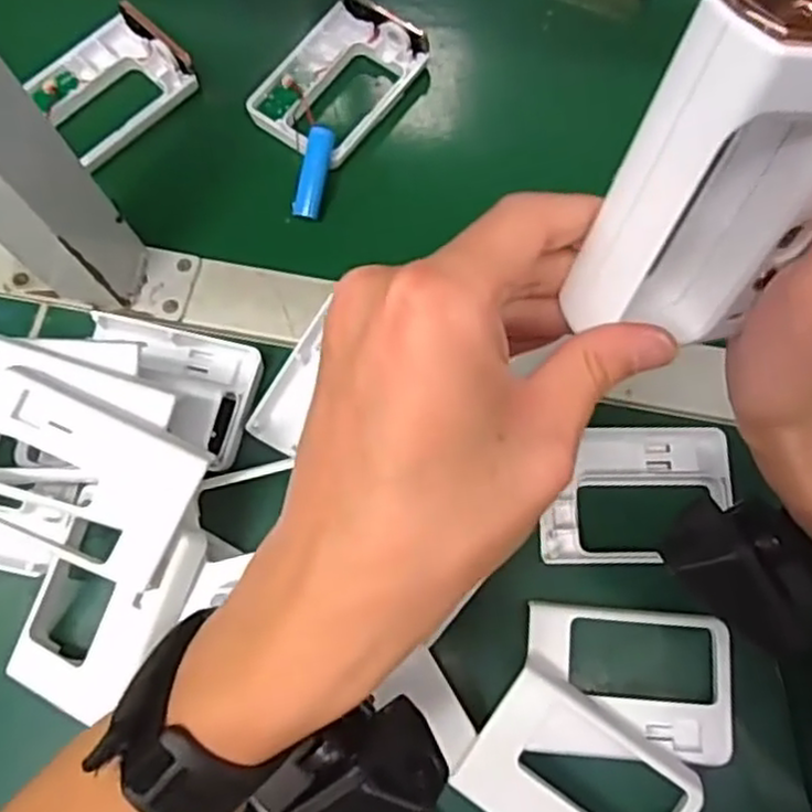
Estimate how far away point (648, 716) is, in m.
0.338
